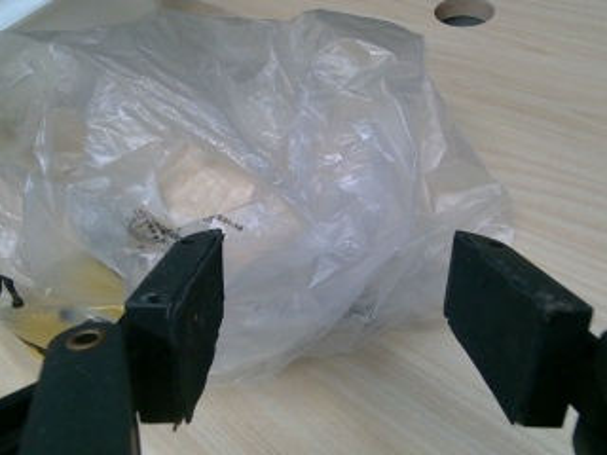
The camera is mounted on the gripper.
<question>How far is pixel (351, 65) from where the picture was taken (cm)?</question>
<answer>19.0 cm.</answer>
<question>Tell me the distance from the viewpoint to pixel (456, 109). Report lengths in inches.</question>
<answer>11.5 in.</answer>
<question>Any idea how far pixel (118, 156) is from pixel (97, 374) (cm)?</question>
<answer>18.3 cm.</answer>
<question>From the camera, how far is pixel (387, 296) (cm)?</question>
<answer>18.2 cm.</answer>
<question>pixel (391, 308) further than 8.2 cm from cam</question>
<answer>Yes.</answer>
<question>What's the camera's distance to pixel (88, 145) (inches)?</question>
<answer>8.7 in.</answer>
